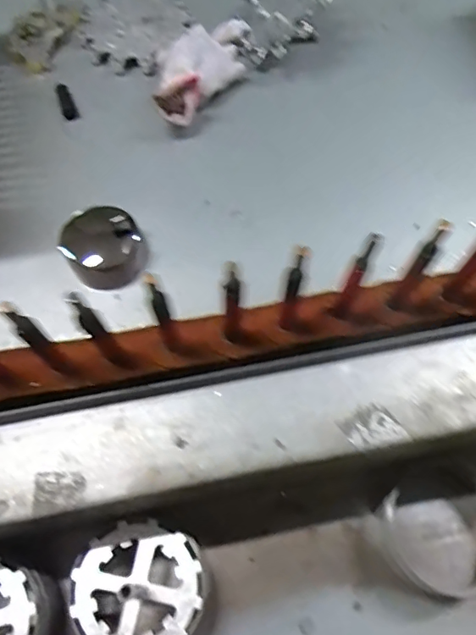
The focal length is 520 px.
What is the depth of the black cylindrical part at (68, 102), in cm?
62.3
